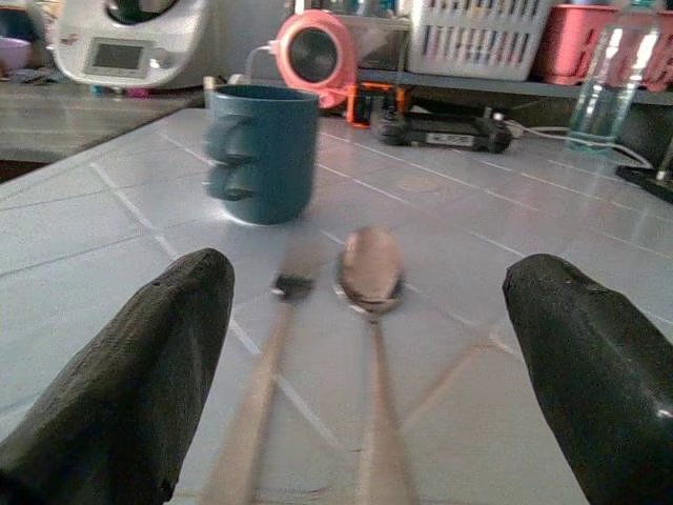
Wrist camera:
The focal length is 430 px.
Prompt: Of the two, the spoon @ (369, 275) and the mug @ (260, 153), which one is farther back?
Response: The mug

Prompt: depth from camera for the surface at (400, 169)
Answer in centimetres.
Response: 47.4 cm

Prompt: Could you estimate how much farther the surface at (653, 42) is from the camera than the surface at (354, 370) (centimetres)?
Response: 38.4 cm

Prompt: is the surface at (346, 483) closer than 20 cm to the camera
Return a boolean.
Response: True

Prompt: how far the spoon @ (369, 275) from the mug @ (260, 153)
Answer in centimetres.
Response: 10.8 cm

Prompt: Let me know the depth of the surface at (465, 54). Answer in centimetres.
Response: 69.5 cm

